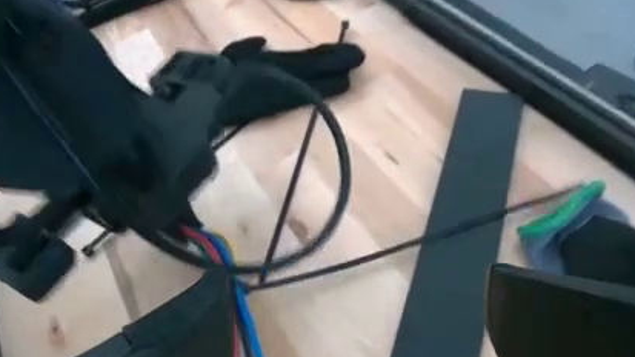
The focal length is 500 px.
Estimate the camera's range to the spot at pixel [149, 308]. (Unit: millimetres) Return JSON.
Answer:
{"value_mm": 348}
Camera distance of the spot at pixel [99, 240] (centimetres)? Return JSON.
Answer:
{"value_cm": 39.3}
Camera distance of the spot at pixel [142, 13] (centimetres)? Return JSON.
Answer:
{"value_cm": 61.2}
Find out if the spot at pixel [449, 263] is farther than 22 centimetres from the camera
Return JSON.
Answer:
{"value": true}
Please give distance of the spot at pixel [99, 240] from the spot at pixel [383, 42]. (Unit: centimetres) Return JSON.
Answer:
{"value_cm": 32.4}
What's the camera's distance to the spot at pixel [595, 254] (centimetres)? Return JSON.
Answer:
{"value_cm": 30.6}
